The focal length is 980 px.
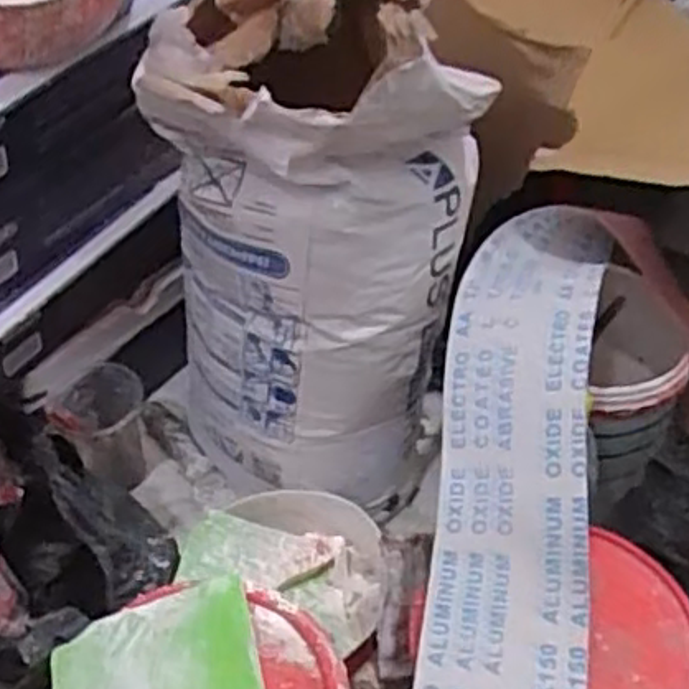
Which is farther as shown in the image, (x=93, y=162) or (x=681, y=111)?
(x=681, y=111)

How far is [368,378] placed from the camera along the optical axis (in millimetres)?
773

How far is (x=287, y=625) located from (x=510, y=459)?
18.5cm

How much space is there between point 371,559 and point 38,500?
0.988 feet

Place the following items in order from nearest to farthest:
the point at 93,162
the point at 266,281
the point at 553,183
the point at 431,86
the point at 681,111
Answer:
the point at 431,86 < the point at 266,281 < the point at 93,162 < the point at 553,183 < the point at 681,111

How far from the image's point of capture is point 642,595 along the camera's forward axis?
0.651m

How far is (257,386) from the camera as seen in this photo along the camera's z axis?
2.653 ft

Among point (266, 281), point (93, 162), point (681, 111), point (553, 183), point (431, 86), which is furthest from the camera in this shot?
point (681, 111)

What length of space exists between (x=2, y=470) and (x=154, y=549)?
22.2cm

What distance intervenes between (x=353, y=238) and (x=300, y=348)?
4.53 inches

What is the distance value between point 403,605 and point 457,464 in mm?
139

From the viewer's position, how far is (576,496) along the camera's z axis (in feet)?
2.093

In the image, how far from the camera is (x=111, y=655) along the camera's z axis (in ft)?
1.978

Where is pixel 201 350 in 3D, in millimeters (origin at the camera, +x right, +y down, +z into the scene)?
(-123, 5, 840)

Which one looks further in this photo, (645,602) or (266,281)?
(266,281)

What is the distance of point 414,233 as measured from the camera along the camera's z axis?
713 millimetres

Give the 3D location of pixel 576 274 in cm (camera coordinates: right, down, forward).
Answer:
(17.9, -5.4, 76.9)

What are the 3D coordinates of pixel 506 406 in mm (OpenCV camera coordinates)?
(111, 43, 679)

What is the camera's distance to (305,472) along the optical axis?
0.864 metres

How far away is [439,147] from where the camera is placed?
734mm

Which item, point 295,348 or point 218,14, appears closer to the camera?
point 218,14

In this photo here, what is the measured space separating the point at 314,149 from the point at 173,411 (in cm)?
43.9

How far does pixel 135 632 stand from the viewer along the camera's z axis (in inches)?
24.34
